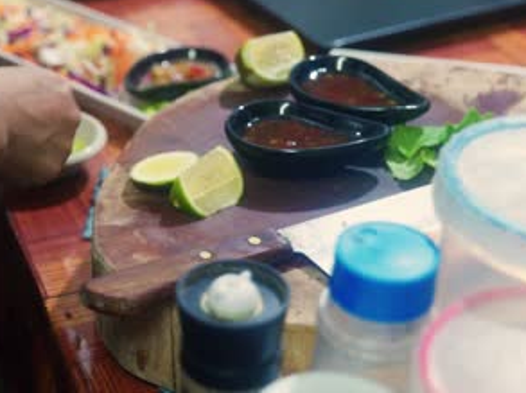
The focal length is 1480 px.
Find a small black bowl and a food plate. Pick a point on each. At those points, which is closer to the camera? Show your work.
Small black bowl: at (309, 155), depth: about 93.9 cm
Food plate: at (36, 6), depth: about 125.8 cm
Compare the depths: 93.9 < 125.8
Answer: small black bowl
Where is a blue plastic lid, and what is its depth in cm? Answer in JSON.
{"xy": [385, 271], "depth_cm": 73.7}
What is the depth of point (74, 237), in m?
0.988
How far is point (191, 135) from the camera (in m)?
1.009
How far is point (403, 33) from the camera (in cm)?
116.4
